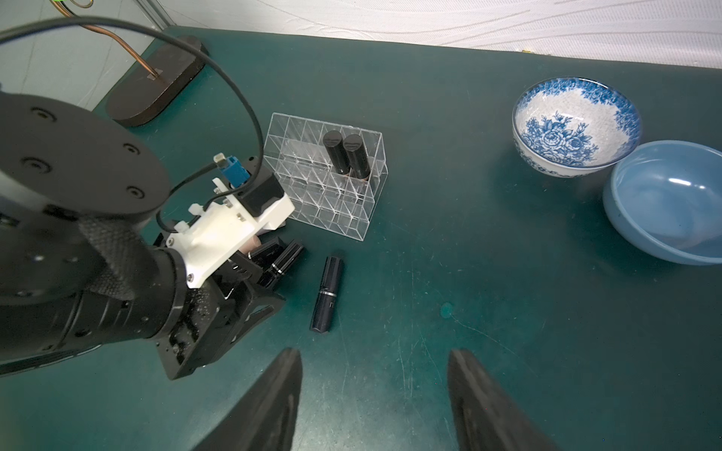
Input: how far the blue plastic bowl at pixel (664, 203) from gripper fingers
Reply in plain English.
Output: The fingertips are 36.8 cm from the blue plastic bowl at pixel (664, 203).
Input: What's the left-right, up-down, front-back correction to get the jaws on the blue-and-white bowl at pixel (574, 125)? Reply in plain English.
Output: Should be 24.6 cm to the right, 4.7 cm up and 26.1 cm forward.
